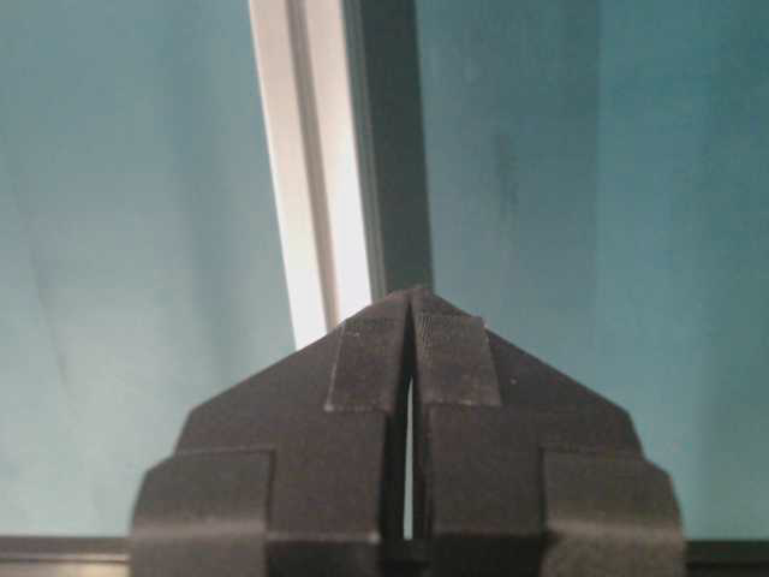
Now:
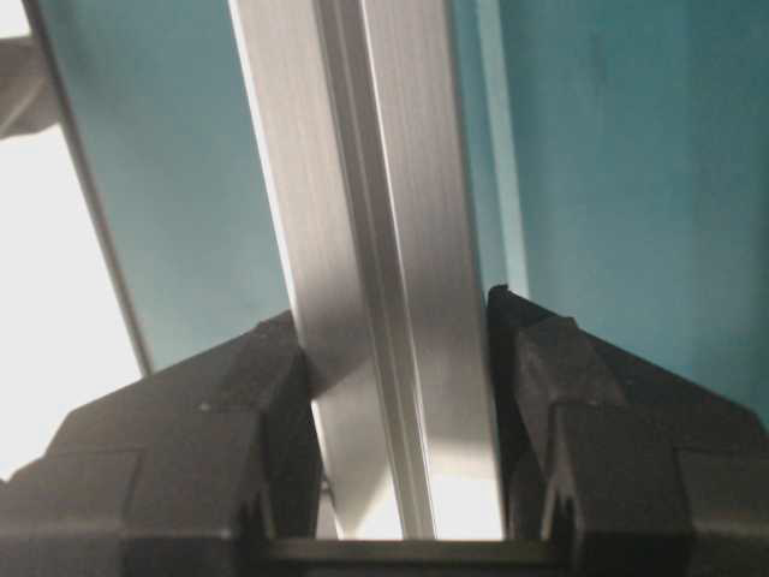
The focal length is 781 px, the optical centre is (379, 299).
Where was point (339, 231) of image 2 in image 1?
moved
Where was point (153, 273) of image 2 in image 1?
out of view
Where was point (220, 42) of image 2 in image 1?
out of view
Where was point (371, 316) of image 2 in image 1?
moved
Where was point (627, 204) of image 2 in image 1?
[552, 356]
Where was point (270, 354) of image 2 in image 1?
on the gripper
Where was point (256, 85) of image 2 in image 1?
moved
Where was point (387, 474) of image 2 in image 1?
out of view
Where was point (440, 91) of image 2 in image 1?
moved
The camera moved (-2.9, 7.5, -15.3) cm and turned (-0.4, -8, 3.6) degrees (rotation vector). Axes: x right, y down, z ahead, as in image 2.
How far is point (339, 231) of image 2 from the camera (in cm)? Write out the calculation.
Same point in image 1: it moved, so can't triangulate
Estimated depth ≈ 11.4 cm
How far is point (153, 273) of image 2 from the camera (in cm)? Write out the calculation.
Same point in image 1: out of view, so can't triangulate
Estimated depth ≈ 53.9 cm
